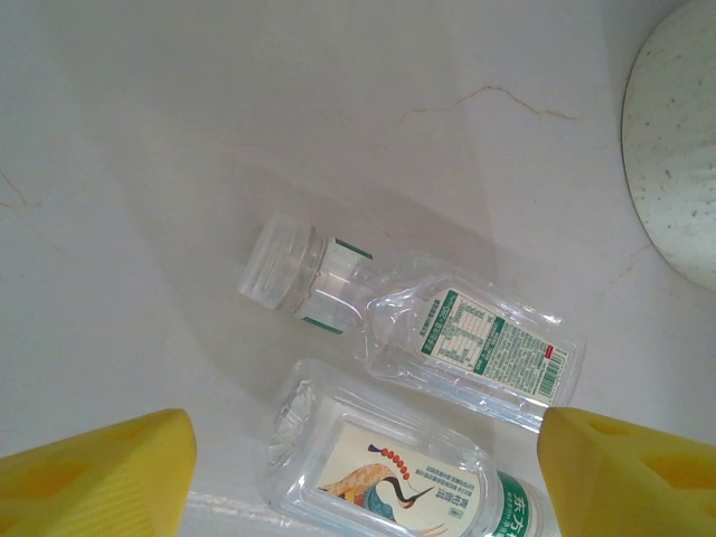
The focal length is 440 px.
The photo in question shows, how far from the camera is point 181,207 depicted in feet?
0.666

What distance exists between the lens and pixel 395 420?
7.11 inches

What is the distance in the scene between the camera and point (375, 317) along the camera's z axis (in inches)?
7.16

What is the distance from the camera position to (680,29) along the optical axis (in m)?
0.272

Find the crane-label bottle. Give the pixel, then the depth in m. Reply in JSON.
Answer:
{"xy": [391, 476], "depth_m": 0.174}

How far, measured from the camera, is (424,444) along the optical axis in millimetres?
183

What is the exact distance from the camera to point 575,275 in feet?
0.920

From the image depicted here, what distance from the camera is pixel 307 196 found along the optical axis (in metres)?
0.223

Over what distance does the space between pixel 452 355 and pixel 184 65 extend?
0.179 metres

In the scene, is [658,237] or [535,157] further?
[658,237]

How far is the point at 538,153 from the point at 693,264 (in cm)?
13.1

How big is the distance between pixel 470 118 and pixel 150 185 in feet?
0.577

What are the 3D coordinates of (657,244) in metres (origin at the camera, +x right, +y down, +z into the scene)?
(0.205, -0.016, 0.299)

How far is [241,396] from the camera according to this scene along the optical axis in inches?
8.32

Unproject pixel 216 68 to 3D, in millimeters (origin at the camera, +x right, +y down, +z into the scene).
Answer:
(-68, -95, 208)

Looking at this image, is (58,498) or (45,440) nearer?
(58,498)

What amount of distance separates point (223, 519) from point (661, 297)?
0.311 meters

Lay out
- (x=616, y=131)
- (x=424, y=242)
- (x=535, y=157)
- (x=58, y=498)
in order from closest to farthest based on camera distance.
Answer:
(x=58, y=498), (x=424, y=242), (x=535, y=157), (x=616, y=131)
